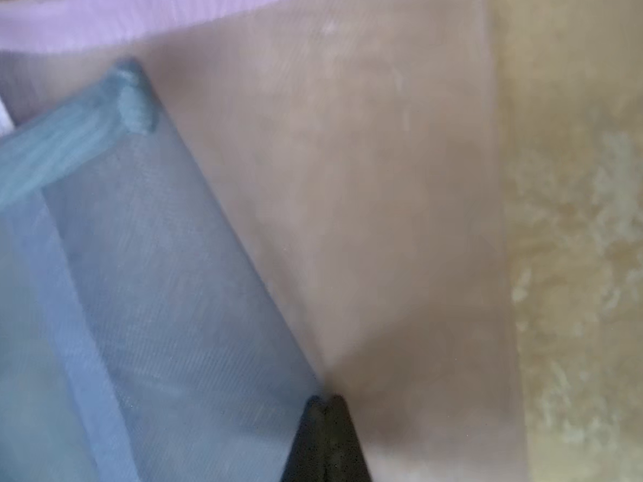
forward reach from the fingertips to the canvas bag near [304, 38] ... 0.027 m
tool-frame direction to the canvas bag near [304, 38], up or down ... up
